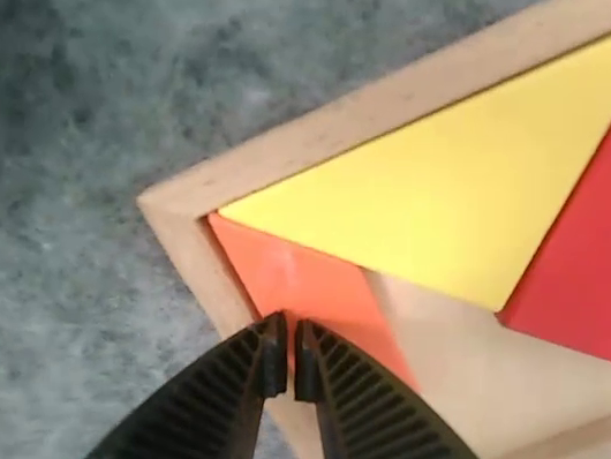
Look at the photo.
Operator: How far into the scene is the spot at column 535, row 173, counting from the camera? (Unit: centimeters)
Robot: 11.3 cm.
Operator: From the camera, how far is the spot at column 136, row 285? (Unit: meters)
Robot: 0.125 m.
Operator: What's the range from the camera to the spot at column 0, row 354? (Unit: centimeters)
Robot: 12.8 cm.
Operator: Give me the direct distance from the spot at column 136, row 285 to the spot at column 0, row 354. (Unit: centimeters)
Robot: 3.8 cm.
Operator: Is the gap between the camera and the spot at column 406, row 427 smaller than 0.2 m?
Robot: Yes.
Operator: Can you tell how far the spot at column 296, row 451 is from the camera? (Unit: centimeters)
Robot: 13.4 cm.
